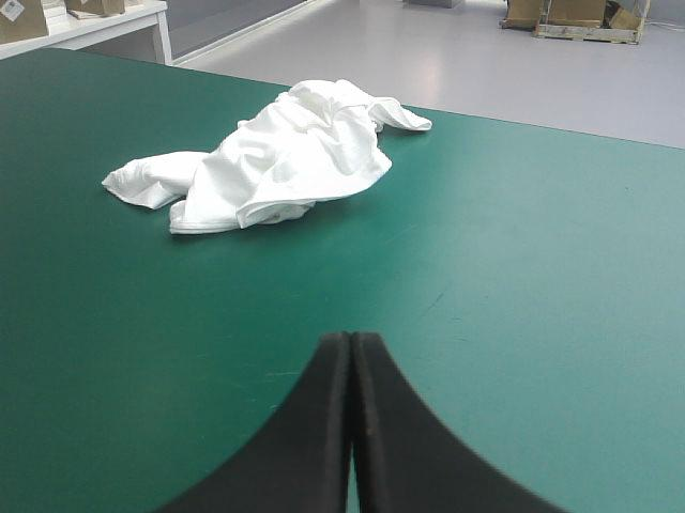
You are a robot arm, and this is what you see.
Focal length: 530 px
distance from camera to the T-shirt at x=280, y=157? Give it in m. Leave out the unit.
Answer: 0.485
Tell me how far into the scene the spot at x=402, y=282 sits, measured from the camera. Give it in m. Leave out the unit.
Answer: 0.432
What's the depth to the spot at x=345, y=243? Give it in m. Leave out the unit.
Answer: 0.478
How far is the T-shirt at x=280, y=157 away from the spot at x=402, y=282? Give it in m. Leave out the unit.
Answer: 0.161
